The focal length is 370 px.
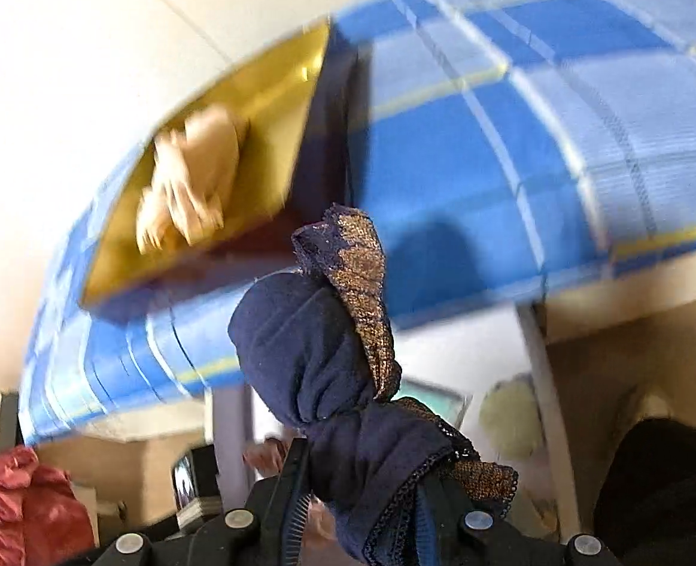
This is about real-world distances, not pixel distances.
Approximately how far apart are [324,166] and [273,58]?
234mm

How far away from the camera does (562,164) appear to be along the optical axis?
17.8 cm

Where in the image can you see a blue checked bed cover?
(568, 131)

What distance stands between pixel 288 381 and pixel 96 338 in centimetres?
42.9

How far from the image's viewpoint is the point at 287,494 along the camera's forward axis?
0.258ft

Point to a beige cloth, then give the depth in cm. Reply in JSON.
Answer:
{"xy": [191, 179], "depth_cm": 29.6}

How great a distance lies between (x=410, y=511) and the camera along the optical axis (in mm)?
84

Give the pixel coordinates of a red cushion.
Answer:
(6, 538)

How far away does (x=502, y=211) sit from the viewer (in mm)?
186

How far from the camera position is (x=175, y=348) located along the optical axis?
0.302m

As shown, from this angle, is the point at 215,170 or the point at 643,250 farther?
the point at 215,170

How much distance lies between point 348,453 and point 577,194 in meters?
0.177

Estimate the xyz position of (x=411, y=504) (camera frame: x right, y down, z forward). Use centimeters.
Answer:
(1.7, 5.7, 8.4)

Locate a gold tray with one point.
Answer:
(239,131)

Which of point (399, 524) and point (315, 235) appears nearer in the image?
point (399, 524)

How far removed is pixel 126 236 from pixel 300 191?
0.269 m

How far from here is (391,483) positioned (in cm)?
8.7

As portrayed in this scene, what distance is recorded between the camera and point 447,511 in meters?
0.072

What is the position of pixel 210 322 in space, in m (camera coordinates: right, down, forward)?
(-0.108, 0.028, 0.277)

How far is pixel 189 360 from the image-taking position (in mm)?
300

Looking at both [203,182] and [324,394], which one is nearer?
[324,394]
